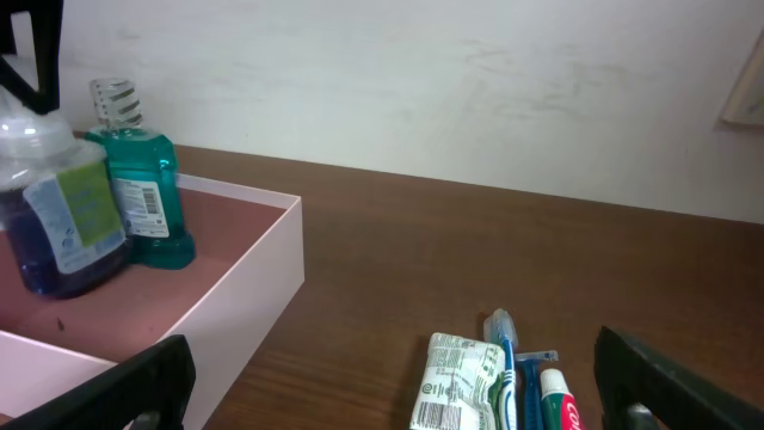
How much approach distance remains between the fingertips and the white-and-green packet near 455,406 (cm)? Around 9.3 centimeters.
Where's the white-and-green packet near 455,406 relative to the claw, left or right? Right.
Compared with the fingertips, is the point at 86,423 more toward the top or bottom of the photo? Bottom.
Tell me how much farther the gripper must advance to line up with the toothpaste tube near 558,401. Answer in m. Around 0.110 meters.
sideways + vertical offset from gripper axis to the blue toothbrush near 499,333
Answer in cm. 9.7 centimeters right and 14.8 centimeters down.
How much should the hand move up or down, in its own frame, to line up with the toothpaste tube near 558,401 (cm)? 15.0 centimeters down.
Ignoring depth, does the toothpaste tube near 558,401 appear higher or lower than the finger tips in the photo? Lower.
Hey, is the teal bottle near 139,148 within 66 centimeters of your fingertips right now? Yes.
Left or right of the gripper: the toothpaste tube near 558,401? Right.
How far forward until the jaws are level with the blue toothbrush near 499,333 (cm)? Around 17.4 centimeters.
